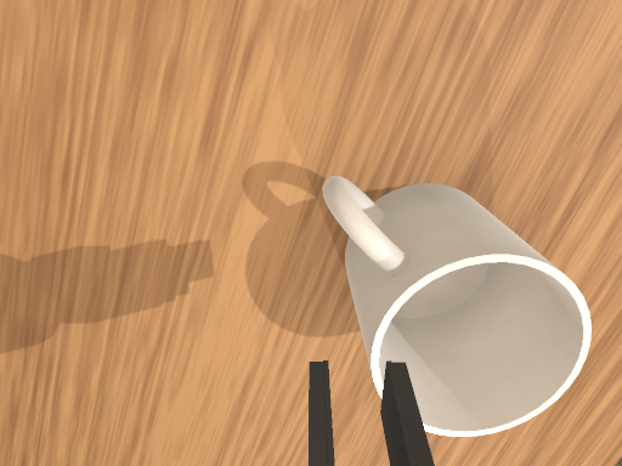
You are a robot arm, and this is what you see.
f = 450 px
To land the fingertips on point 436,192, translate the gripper 48 mm to the right, 22 mm up and 102 mm forward.
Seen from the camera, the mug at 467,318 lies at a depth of 240 mm.
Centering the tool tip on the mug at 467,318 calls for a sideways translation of 71 mm to the right.
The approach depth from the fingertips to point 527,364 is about 49 mm.
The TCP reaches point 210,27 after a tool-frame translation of 56 mm to the left, 93 mm up and 118 mm forward.
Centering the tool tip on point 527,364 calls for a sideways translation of 80 mm to the right.
